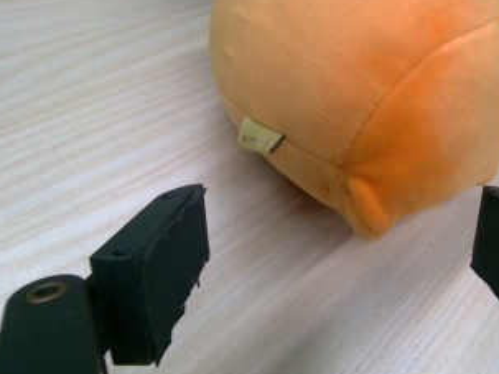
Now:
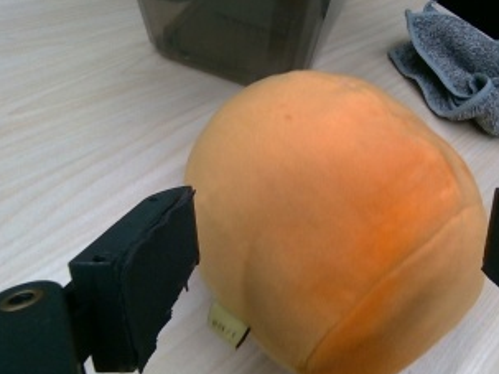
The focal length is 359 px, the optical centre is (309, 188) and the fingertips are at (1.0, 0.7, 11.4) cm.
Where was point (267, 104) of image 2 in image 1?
out of view
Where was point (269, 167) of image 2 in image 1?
out of view
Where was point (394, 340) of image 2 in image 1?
[441, 126]
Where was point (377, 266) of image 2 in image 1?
[430, 37]
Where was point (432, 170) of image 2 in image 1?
out of view
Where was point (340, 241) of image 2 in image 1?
[392, 10]
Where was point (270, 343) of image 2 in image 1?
[309, 136]
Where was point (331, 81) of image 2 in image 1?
out of view
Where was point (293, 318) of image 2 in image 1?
[339, 96]
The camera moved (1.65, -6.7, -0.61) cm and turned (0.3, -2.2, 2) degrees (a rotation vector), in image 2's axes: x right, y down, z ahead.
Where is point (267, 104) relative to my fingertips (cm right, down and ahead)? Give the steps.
In image 1: out of view, so can't triangulate
Depth by eye: about 13.5 cm
Right of the camera = (x - centre x) * depth / focal length = (267 - 309) * 13.5 / 359 = -1.6 cm
Down from the camera = (y - centre y) * depth / focal length = (104 - 188) * 13.5 / 359 = -3.2 cm
From the fingertips = (right, down, depth) - fingertips = (-1.6, -3.2, 13.5) - (1.0, 0.7, 11.4) = (-2.6, -3.9, 2.1) cm
Between the fingers? no
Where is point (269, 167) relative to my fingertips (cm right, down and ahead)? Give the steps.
In image 1: out of view, so can't triangulate
Depth by eye: about 12.3 cm
Right of the camera = (x - centre x) * depth / focal length = (269 - 309) * 12.3 / 359 = -1.4 cm
Down from the camera = (y - centre y) * depth / focal length = (167 - 188) * 12.3 / 359 = -0.7 cm
From the fingertips = (right, down, depth) - fingertips = (-1.4, -0.7, 12.3) - (1.0, 0.7, 11.4) = (-2.4, -1.4, 0.9) cm
Between the fingers? maybe
